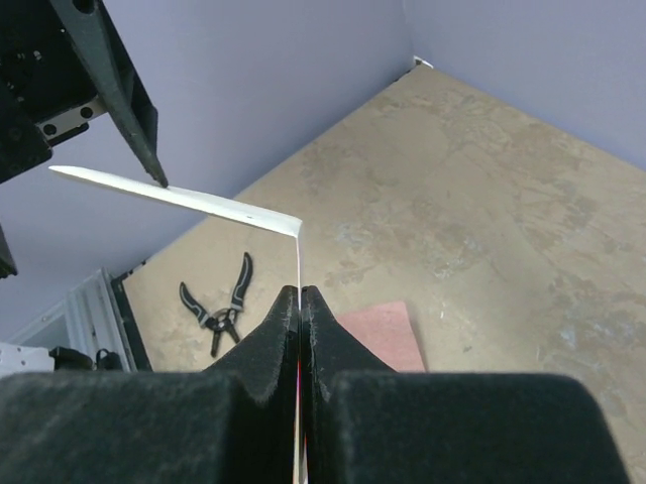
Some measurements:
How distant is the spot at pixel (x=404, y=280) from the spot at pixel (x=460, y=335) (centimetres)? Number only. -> 10.6
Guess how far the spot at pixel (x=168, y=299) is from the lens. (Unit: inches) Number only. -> 28.5
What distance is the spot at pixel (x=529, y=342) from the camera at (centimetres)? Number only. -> 50.5
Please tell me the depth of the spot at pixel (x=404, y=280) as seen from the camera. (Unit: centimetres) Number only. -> 60.3
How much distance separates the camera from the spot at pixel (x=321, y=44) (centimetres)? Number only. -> 77.3
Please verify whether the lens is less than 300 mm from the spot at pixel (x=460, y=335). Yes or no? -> No
